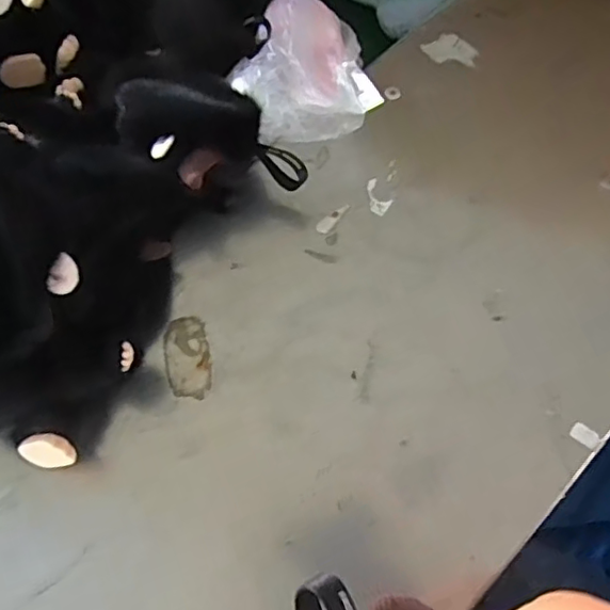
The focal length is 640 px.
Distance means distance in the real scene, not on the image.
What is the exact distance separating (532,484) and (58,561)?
0.736 feet

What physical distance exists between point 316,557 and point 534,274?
0.183 m

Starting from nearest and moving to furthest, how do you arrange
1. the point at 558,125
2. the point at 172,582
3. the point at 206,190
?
the point at 172,582 → the point at 206,190 → the point at 558,125

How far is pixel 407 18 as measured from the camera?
0.421 metres

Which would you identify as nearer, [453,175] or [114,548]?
[114,548]

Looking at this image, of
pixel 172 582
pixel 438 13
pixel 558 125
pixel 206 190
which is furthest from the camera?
pixel 438 13

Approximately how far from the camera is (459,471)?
1.024 ft

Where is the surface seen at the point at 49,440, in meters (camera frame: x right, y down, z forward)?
(-0.112, 0.059, 0.283)

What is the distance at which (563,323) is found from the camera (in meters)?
0.334

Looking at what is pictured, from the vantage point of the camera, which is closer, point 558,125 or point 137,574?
point 137,574

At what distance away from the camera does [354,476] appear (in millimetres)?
308

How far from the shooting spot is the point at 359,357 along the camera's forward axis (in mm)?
329

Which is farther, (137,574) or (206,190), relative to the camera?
(206,190)

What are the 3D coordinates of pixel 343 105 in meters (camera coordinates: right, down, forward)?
(0.021, -0.109, 0.348)

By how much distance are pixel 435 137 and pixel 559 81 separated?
0.284 feet

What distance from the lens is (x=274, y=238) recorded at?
1.194 feet

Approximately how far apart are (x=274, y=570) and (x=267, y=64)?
267 millimetres

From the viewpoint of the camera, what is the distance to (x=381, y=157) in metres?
0.372

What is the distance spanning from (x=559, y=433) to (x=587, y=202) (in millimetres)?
133

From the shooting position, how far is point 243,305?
13.23 inches

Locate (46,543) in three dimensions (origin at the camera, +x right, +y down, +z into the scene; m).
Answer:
(-0.118, 0.109, 0.297)

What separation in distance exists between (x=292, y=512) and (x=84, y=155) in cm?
19.9

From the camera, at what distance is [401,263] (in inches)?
13.66
